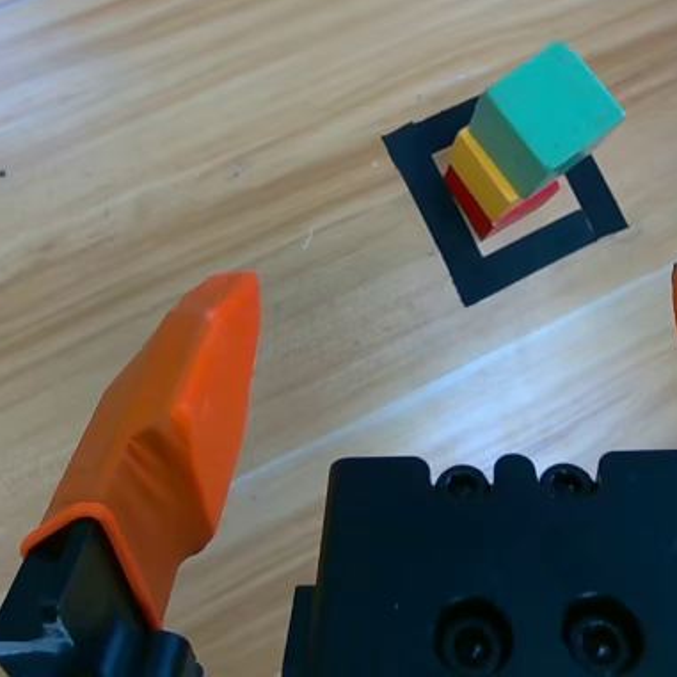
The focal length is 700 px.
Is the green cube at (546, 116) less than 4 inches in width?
yes

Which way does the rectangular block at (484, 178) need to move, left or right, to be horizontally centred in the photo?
left

